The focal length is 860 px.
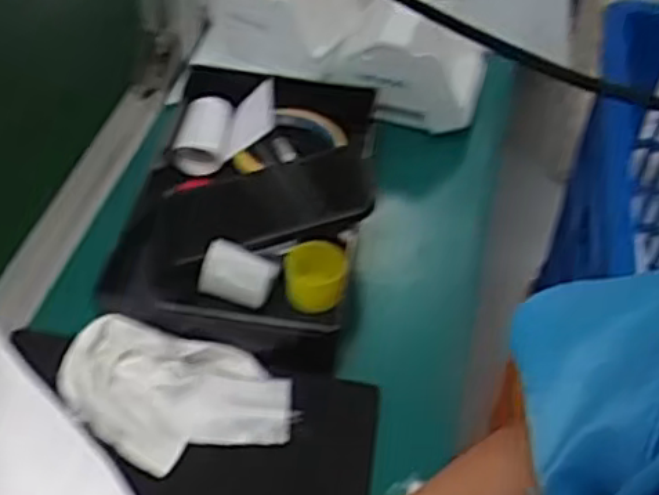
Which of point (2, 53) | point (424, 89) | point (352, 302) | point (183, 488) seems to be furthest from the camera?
point (2, 53)

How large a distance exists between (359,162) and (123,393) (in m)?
0.252

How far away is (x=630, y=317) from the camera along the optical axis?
1.326 ft

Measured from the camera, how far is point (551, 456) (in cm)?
39.7

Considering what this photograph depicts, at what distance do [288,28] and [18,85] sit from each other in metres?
0.626

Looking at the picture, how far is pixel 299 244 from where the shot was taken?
0.611 metres

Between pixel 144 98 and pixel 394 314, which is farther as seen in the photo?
pixel 144 98

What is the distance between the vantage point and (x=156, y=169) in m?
0.703

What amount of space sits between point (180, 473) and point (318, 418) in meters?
0.091

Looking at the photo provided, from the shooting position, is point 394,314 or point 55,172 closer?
point 394,314

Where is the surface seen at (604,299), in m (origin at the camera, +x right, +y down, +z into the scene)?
(0.138, 0.026, 0.432)

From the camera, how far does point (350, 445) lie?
21.49 inches

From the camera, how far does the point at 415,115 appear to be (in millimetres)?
750

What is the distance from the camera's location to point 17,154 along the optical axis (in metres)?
1.313

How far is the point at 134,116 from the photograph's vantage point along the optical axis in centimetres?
76.7

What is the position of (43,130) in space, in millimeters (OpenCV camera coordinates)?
(-432, -176, 1292)

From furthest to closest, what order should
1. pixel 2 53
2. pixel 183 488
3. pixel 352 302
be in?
pixel 2 53 → pixel 352 302 → pixel 183 488

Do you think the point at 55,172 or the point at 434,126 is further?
the point at 55,172

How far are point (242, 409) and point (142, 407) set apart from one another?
0.201 feet

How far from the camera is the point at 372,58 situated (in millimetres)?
720

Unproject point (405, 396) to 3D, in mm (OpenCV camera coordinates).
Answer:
(61, 119, 691)

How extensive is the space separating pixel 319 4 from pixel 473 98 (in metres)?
0.159

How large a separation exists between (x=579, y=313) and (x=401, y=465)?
288 mm
